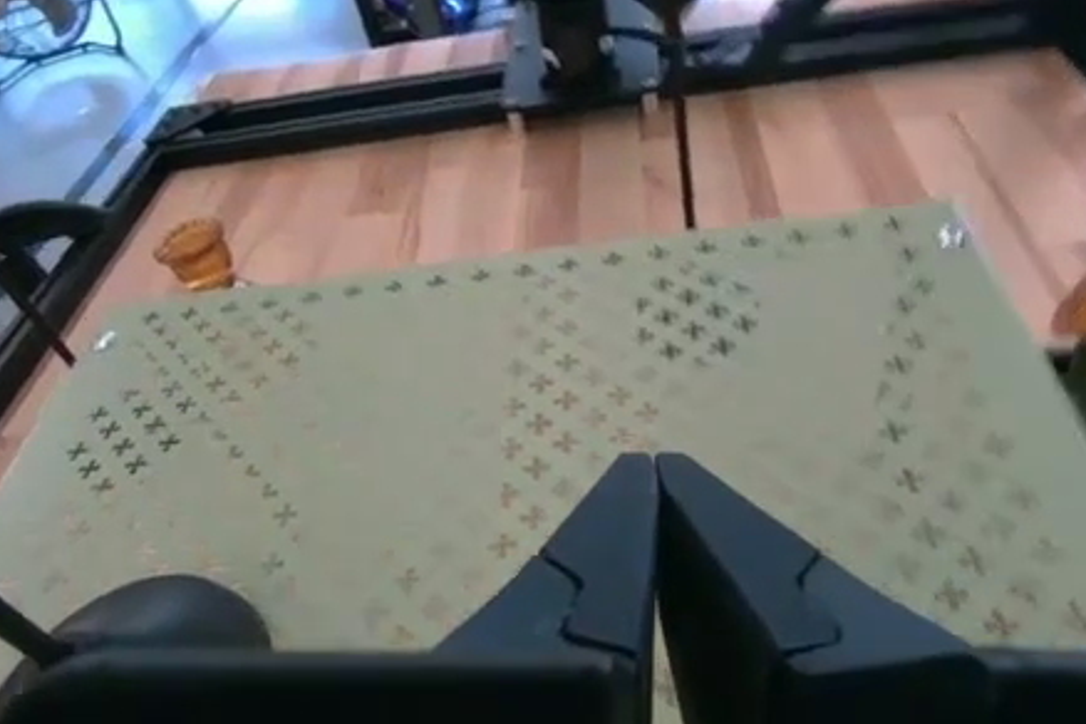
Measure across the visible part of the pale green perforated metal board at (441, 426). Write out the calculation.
Actual size ~ 32.5 cm
Endpoints: (38, 428), (1076, 425)
Size in the image = sqrt((1076 - 38)**2 + (428 - 425)**2) = 1038 px
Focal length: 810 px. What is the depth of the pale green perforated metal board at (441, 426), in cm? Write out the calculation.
Distance from the camera = focal length * actual size / size in the image = 810 * 32.5 / 1038 = 25.4 cm
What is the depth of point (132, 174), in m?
0.675
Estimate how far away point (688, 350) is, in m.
0.253
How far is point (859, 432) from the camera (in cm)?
22.0
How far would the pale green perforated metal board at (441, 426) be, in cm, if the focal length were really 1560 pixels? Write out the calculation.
Distance from the camera = focal length * actual size / size in the image = 1560 * 32.5 / 1038 = 48.8 cm
